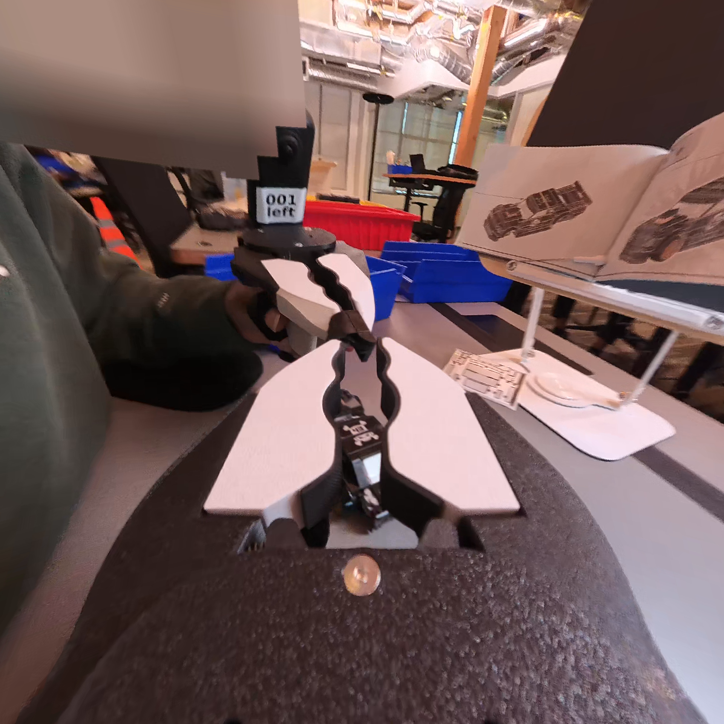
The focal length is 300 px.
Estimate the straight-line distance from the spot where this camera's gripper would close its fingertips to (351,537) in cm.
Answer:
16.4

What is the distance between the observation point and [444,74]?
14.695ft

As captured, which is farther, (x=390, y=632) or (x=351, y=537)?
(x=351, y=537)

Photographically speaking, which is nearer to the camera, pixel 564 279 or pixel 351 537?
pixel 351 537

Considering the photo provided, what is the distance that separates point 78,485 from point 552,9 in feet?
16.687

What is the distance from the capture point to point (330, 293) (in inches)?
8.24

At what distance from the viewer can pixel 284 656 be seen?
41 millimetres

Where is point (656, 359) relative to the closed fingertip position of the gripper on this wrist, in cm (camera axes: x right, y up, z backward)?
(33.2, -0.6, -19.7)

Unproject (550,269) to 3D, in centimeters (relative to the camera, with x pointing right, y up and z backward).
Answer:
(22.0, 10.8, -35.4)

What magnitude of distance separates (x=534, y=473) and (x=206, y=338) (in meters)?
0.326

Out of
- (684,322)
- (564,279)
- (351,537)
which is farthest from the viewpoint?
(564,279)

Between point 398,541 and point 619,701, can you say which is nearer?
point 619,701

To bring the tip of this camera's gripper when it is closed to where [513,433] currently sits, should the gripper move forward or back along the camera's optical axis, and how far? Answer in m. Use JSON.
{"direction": "back", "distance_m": 0.063}

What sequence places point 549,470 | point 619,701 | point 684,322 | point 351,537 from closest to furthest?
point 619,701
point 549,470
point 351,537
point 684,322

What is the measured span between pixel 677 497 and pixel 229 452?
41.8 centimetres

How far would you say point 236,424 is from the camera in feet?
0.275

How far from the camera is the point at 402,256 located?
33.18 inches

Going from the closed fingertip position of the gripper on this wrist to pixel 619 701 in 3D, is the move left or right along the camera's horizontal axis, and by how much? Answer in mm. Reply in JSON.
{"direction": "right", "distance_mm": 32}

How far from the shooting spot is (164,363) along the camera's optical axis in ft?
1.150

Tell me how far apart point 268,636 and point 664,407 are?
0.587 metres

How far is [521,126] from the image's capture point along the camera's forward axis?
4350 millimetres

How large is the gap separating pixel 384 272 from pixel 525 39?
15.729 ft

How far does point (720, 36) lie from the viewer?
10.46 inches

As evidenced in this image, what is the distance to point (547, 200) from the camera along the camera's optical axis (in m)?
0.353

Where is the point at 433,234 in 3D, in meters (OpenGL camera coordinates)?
(0.858, 1.519, -3.626)

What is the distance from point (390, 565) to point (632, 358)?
9.289 ft

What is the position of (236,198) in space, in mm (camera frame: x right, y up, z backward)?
(-603, 786, -1457)
